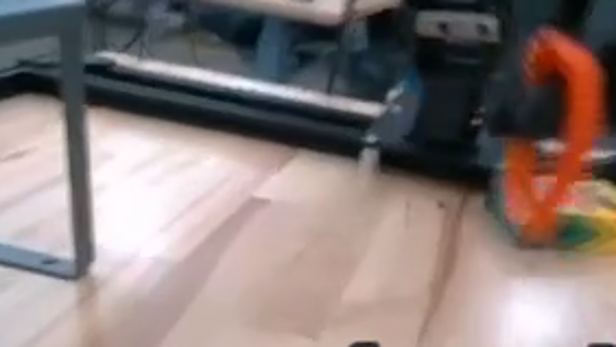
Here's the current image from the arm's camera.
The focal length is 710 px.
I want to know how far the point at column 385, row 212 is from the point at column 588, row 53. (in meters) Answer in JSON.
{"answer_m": 0.273}
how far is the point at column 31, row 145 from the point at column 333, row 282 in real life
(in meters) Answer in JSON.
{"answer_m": 0.271}
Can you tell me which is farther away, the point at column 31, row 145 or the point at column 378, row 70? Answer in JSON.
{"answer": "point at column 378, row 70"}
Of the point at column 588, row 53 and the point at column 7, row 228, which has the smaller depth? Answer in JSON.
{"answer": "point at column 588, row 53"}
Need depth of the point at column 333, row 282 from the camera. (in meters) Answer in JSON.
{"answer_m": 0.398}
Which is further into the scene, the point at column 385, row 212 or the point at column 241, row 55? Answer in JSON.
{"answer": "point at column 241, row 55"}
